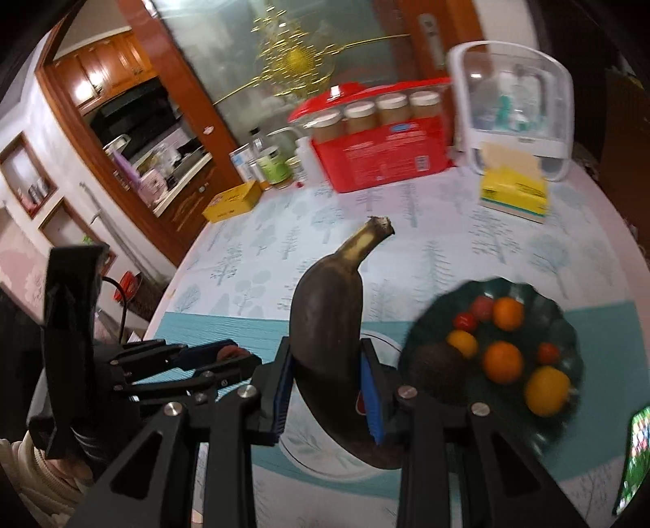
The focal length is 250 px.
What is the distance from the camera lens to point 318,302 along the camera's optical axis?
10.8cm

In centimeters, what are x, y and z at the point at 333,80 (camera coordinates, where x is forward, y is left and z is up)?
(49.3, -2.0, 51.8)

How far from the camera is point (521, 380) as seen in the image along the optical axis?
0.650 ft

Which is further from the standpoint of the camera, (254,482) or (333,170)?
(333,170)

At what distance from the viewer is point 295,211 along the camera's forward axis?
0.570 m

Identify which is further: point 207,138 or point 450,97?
point 207,138

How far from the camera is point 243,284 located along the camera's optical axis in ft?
1.559

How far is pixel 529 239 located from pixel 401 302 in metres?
0.249

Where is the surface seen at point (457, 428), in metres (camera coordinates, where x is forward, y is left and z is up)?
(0.061, -0.042, -0.048)

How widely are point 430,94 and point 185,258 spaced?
2.438 feet

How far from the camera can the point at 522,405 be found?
0.592 ft

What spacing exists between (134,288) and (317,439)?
55.42 inches

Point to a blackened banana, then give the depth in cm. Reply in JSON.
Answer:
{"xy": [329, 325], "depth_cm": 10.7}

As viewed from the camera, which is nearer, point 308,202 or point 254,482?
point 254,482

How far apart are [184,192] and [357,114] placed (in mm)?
1421

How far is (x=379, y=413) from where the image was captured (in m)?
0.072

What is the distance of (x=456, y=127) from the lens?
487 mm

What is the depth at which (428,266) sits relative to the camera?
13.72 inches
